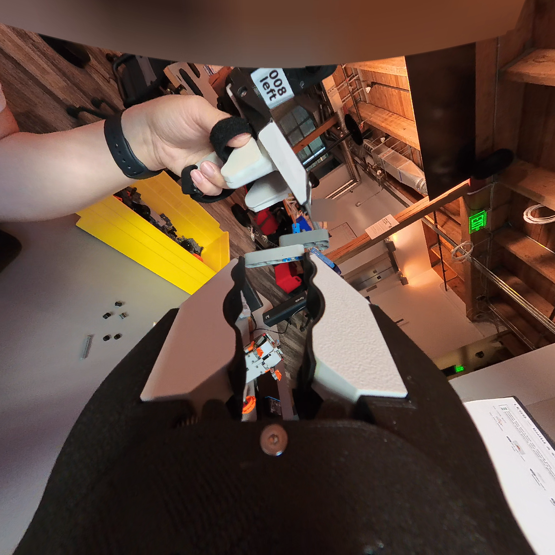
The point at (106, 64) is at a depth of 92.6 inches.
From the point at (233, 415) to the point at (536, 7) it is 151.2 inches.
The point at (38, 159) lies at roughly 9.6 inches from the camera.
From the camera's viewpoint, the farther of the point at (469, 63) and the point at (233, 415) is the point at (469, 63).
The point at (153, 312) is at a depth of 17.5 inches.
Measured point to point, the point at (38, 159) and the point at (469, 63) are 135.2 inches apart.
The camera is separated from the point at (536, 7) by 79.5 inches.
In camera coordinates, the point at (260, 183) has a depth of 8.7 inches.
